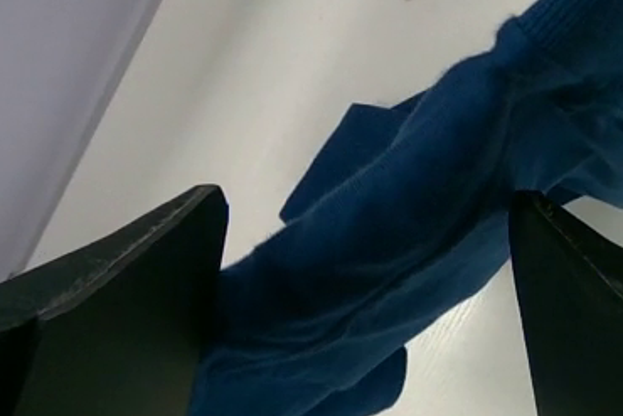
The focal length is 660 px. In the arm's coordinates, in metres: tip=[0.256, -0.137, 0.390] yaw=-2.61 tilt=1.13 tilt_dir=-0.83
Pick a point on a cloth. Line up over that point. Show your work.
Cloth: pixel (605, 96)
Where the gripper would land: (363, 203)
Gap right in the picture ≈ 0.052 m
Gap up in the picture ≈ 0.024 m
Picture right, in the arm's axes = (cos(yaw), sin(yaw)) = (cos(-2.61), sin(-2.61)) = (-0.862, -0.507)
Picture up, in the arm's axes = (-sin(yaw), cos(yaw)) = (0.507, -0.862)
Move = gap right × picture right + gap up × picture up = 0.052 × (-0.862, -0.507) + 0.024 × (0.507, -0.862) = (-0.033, -0.047) m
Goal = tip + move = (0.256, -0.137) + (-0.033, -0.047) = (0.223, -0.184) m
Length of the move = √((-0.033)² + (-0.047)²) = 0.057 m
Lined up already (within 0.02 m)? 0.057 ≥ 0.02, so no
